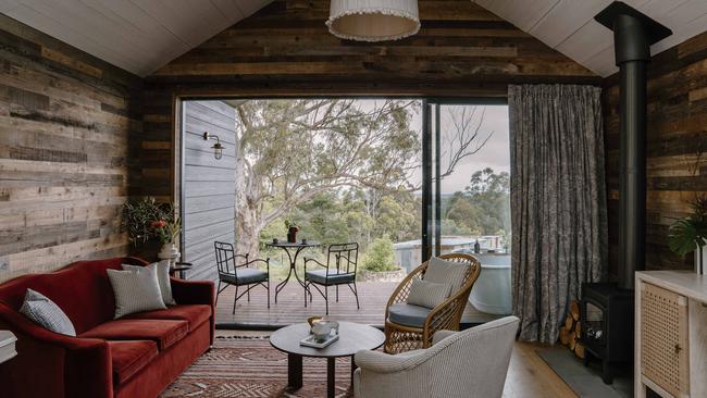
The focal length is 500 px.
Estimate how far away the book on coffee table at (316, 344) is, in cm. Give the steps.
Endpoints: (299, 341), (338, 339)
True span: about 24.1 cm
Apparent span = sqrt((338 - 299)^2 + (341 - 339)^2) = 39 px
Depth = focal length * true span / apparent span = 500 * 24.1 / 39 = 309.0 cm
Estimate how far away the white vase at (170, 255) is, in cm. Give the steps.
Endpoints: (157, 254), (180, 254)
True span: about 21.6 cm
Apparent span = 180 - 157 = 23 px
Depth = focal length * true span / apparent span = 500 * 21.6 / 23 = 469.6 cm
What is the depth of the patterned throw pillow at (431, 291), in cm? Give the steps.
Endpoints: (410, 289), (449, 296)
True span: about 31.2 cm
Apparent span = sqrt((449 - 410)^2 + (296 - 289)^2) = 40 px
Depth = focal length * true span / apparent span = 500 * 31.2 / 40 = 390.0 cm
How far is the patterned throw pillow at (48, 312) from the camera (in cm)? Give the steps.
Endpoints: (22, 302), (76, 333)
True span: about 34.8 cm
Apparent span = sqrt((76 - 22)^2 + (333 - 302)^2) = 62 px
Depth = focal length * true span / apparent span = 500 * 34.8 / 62 = 280.6 cm
